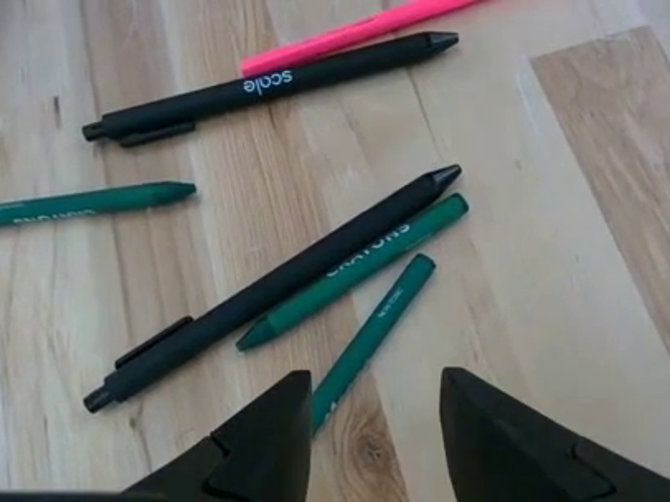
Which side of the green crayon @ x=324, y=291, left or right in the image, would need padding to protect it from a sideways knock against the green pen @ x=164, y=192?
A. right B. left
B
If the arm must grab whichever item is horizontally nearer the left edge of the image, which does it take, the green crayon or the green pen @ x=164, y=192?
A. the green pen B. the green crayon
A
If someone looks at a mirrored copy of this photo, which side, right or left, should they search for the black pen @ x=155, y=121?
A. left B. right
B
If this photo were printed on thin paper and viewed from the back against a light, which side would the black pen @ x=155, y=121 be on, left or right?
A. right B. left
A
